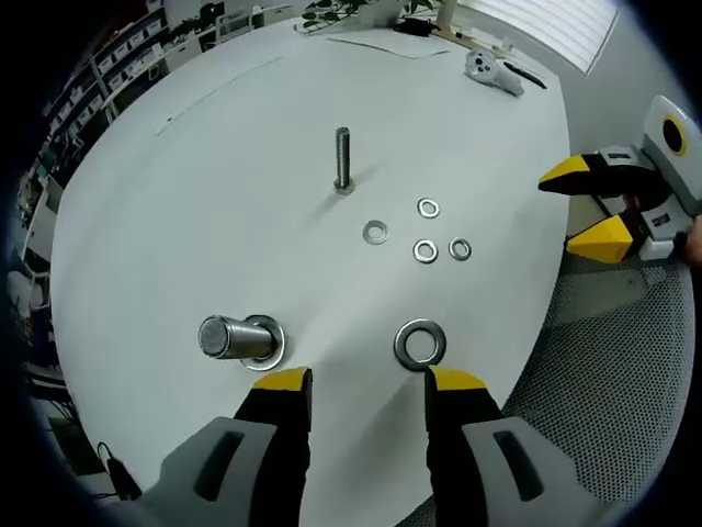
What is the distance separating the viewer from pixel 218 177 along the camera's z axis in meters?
0.185

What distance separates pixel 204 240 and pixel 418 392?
0.203 m

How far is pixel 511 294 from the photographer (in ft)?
0.531

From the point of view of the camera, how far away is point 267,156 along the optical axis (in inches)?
7.68

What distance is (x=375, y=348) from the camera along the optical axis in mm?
145

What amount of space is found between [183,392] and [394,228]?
8.47 inches

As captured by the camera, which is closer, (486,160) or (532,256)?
(532,256)

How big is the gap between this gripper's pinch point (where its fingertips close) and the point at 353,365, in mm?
21

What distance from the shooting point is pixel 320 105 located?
22.8cm

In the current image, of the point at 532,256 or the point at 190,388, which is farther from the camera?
the point at 532,256

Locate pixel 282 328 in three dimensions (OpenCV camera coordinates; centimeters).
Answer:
(-5.5, 4.1, 14.5)

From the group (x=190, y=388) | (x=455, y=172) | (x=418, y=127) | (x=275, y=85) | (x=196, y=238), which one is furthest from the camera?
(x=275, y=85)

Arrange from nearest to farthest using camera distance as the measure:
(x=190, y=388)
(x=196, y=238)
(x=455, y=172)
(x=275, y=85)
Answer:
(x=190, y=388) < (x=196, y=238) < (x=455, y=172) < (x=275, y=85)

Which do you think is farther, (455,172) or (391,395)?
(455,172)

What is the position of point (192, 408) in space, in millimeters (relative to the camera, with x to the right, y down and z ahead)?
(-133, 109, 116)

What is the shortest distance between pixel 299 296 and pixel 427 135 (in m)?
0.209

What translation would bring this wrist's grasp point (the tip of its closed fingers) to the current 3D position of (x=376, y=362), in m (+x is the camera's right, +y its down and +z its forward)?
(0.011, 0.011, 0.017)

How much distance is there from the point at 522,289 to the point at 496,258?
37mm

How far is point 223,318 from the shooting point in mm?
83

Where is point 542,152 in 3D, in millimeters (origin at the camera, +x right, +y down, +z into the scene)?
(270, -174, 240)

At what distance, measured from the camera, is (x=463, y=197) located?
0.190 metres

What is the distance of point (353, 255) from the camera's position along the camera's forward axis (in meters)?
0.165

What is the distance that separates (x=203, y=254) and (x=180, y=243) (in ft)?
0.114

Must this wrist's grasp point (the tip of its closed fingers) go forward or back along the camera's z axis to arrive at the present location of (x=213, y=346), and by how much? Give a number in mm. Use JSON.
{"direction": "back", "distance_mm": 48}

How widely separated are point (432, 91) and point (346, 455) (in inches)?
16.81

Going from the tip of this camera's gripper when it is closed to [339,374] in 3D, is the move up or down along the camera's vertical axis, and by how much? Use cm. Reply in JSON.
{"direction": "down", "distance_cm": 1.9}

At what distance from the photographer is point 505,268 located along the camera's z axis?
16.9 centimetres
